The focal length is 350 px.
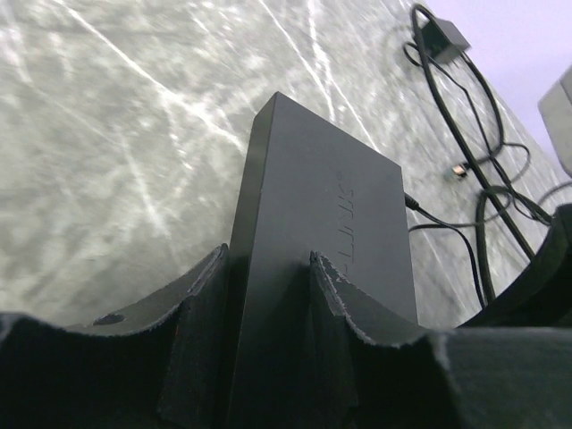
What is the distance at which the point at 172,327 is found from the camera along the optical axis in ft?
0.244

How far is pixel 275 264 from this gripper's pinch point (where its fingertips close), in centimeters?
0.9

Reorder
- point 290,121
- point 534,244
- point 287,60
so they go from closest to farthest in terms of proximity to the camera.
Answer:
point 290,121
point 287,60
point 534,244

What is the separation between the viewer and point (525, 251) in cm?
34.4

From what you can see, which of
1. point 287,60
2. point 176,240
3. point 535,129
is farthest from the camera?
point 535,129

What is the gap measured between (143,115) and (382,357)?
0.159 m

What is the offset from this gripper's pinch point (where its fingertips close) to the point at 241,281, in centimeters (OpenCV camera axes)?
(-1.1, 0.7, -1.5)

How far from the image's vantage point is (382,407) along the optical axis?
0.175ft

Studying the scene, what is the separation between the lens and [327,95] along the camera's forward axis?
26.4cm

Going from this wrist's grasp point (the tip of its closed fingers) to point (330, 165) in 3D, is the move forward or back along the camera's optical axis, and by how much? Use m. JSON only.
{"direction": "forward", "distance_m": 0.037}

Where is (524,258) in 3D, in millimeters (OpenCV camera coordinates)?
(241, 42, 349)

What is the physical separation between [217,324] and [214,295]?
13 mm

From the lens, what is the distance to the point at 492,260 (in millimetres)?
308

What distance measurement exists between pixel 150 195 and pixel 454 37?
17.00 inches

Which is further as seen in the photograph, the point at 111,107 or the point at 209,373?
the point at 111,107

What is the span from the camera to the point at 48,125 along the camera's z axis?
13.9 centimetres

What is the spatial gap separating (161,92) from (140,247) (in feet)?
0.276

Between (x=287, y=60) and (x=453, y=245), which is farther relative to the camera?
(x=453, y=245)

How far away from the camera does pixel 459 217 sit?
305mm

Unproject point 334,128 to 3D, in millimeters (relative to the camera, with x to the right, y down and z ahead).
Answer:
(29, -51, 203)

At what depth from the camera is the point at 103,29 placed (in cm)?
17.2

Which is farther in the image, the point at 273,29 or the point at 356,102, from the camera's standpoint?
the point at 356,102

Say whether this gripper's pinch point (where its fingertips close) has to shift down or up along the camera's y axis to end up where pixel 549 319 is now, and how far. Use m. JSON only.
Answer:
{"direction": "down", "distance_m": 0.025}

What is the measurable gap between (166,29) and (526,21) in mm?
549

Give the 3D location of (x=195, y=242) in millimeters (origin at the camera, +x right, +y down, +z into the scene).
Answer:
(-39, 11, 155)

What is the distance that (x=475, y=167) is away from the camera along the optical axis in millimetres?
335

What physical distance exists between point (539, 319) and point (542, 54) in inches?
21.39
